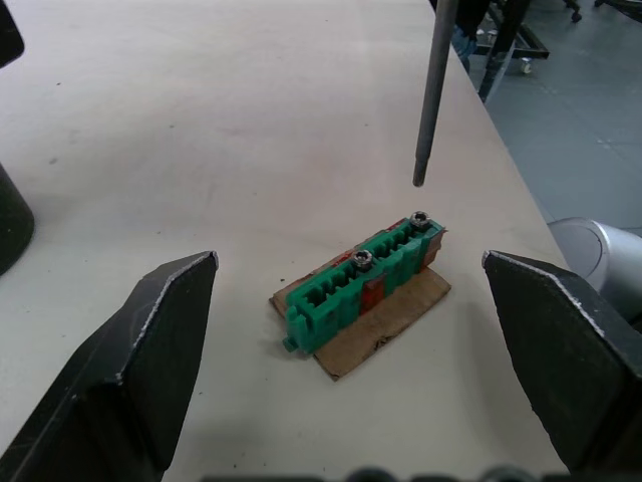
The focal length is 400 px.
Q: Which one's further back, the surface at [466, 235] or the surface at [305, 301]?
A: the surface at [466, 235]
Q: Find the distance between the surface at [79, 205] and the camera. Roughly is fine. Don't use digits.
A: twelve centimetres
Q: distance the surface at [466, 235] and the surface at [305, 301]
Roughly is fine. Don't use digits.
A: six centimetres
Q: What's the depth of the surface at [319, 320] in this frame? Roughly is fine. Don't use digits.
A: nine centimetres
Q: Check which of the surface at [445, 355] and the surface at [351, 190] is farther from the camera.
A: the surface at [351, 190]
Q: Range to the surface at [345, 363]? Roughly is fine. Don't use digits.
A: nine centimetres
